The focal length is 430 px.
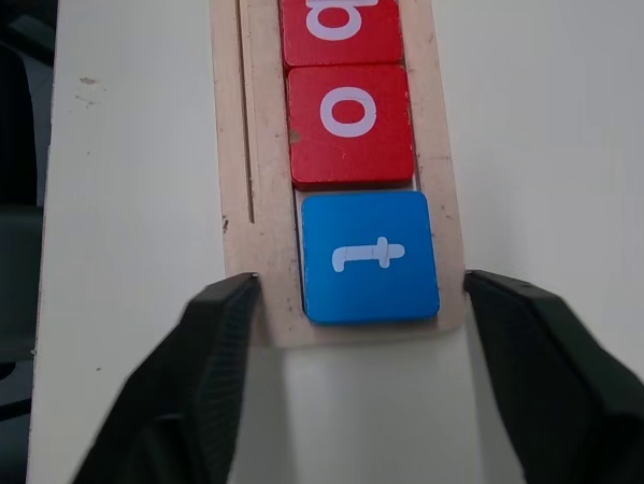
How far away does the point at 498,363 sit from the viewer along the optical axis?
88 millimetres

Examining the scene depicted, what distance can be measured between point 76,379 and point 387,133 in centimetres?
10.1

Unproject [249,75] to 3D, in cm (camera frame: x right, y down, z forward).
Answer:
(-1.9, -4.4, 11.1)

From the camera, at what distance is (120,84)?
12.3 centimetres

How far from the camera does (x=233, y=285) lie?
92 millimetres

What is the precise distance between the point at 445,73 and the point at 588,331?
7.9 cm

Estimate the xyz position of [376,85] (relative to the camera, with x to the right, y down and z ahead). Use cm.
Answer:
(1.4, -3.9, 10.5)

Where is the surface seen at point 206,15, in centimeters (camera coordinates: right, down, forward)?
(-3.3, -6.5, 12.2)

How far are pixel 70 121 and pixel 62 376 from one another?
70 millimetres

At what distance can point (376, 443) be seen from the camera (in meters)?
0.105

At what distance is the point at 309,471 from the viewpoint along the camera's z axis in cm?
10.3

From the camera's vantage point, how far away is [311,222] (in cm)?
9.8

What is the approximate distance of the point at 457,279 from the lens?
0.106 m

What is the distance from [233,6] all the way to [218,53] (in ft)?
0.045

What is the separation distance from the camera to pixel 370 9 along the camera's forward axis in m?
0.109

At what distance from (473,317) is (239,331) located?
0.060 meters

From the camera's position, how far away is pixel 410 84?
11.3 cm
